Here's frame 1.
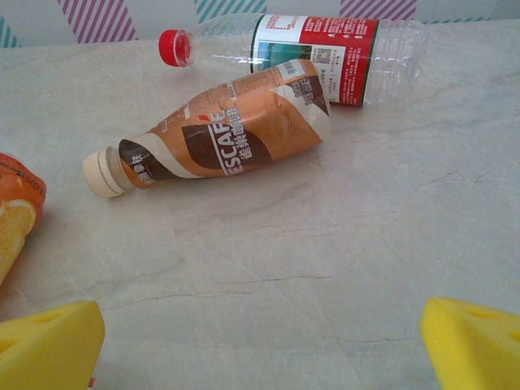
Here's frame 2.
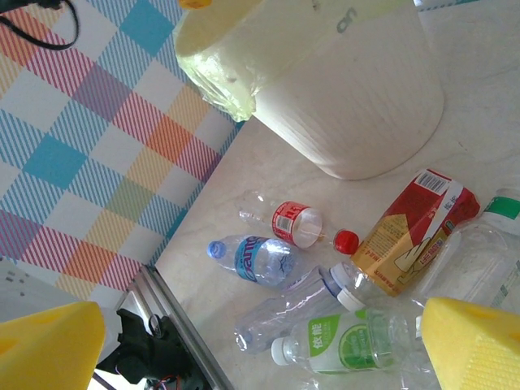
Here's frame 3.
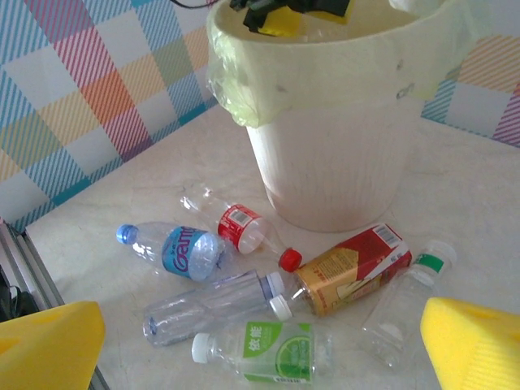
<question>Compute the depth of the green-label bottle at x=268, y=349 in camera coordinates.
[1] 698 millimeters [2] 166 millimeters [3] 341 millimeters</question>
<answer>3</answer>
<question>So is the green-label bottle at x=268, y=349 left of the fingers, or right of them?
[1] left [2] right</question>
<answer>2</answer>
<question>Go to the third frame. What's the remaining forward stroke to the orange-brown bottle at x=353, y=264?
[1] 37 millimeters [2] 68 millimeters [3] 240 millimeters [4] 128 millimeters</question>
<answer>3</answer>
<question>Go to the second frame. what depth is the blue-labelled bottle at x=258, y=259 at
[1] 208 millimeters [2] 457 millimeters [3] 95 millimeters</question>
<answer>2</answer>
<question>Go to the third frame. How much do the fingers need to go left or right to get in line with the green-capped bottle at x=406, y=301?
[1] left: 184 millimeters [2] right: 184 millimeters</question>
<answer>2</answer>
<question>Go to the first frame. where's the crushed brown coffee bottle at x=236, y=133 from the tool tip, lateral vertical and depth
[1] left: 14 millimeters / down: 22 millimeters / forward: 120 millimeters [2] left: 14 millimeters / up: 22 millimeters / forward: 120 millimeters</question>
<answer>2</answer>
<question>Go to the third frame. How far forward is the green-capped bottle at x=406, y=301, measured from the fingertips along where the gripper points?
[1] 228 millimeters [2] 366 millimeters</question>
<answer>1</answer>
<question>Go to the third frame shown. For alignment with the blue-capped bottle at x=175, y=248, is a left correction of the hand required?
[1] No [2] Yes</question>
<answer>2</answer>
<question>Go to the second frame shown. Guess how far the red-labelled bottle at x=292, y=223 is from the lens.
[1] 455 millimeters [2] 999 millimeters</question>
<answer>1</answer>
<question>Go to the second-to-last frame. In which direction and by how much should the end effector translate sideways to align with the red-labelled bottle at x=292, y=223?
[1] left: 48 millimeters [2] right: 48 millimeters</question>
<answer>2</answer>
